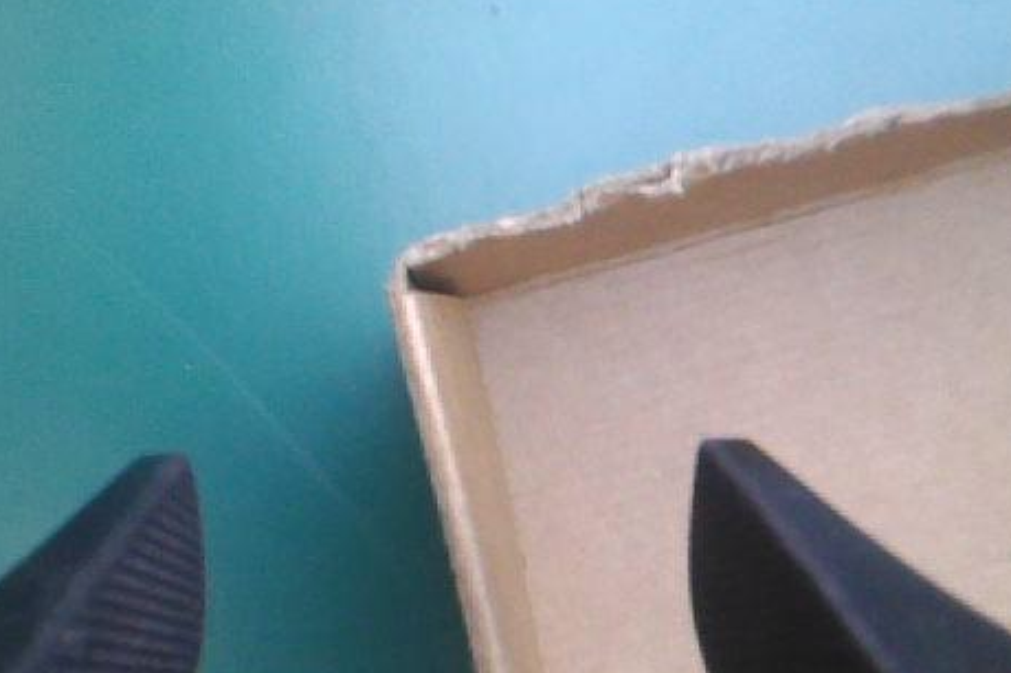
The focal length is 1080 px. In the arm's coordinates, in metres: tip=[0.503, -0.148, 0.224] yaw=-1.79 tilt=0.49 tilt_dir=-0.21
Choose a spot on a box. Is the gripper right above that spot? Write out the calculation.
Box: at (895, 298)
Going straight down, the gripper lands at: (447, 445)
Error right in the image ≈ 0.105 m
Error up in the image ≈ 0.033 m
Image right, in the arm's axes = (cos(yaw), sin(yaw)) = (cos(-1.79), sin(-1.79)) = (-0.217, -0.976)
Image up, in the arm's axes = (-sin(yaw), cos(yaw)) = (0.976, -0.217)
Move = error right * image right + error up * image up = 0.105 * (-0.217, -0.976) + 0.033 * (0.976, -0.217) = (0.009, -0.110) m
Goal = tip + move = (0.503, -0.148) + (0.009, -0.110) = (0.512, -0.258) m
Distance to move = sqrt(0.009^2 + (-0.110)^2) = 0.110 m
Lined up (within 0.02 m)? 0.110 >= 0.02, so no
